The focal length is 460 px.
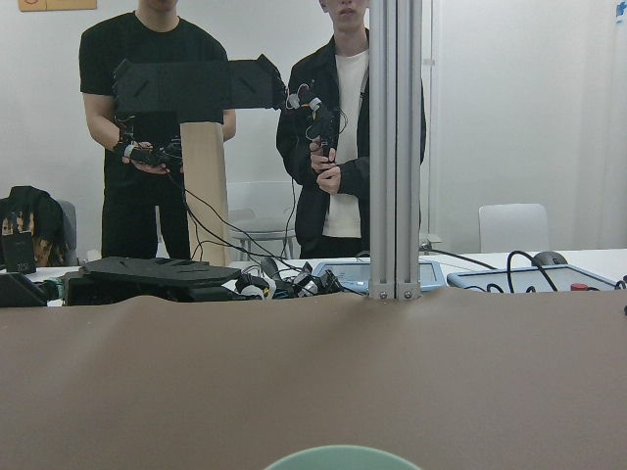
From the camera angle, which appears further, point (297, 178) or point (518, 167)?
point (518, 167)

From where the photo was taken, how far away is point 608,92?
224.1cm

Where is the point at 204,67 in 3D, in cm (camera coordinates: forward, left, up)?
(114.9, 27.7, 43.1)

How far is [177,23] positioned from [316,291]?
1174mm

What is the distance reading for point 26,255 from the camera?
126.3 cm

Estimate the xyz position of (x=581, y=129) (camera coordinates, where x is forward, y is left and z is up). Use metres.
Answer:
(2.448, -1.440, 0.582)

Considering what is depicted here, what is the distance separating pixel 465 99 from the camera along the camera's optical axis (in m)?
2.43

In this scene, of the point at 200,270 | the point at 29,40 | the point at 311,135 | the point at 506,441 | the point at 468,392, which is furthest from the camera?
the point at 29,40

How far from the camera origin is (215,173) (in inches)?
47.52

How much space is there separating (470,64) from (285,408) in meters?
2.43

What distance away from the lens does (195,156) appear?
1.20m

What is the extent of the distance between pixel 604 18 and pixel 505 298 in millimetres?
2331

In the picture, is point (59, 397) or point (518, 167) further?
point (518, 167)

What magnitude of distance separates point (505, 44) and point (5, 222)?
258.3 cm

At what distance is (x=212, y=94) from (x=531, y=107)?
75.89 inches

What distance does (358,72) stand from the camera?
4.655 ft

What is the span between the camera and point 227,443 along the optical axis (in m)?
0.33

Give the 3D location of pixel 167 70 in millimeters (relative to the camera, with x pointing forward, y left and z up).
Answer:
(1154, 373, 423)

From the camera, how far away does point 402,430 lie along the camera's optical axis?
0.34 metres

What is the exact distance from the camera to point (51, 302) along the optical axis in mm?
830

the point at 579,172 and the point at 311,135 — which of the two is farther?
the point at 579,172

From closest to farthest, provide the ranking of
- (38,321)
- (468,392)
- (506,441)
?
(506,441)
(468,392)
(38,321)

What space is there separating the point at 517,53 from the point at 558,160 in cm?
61.2
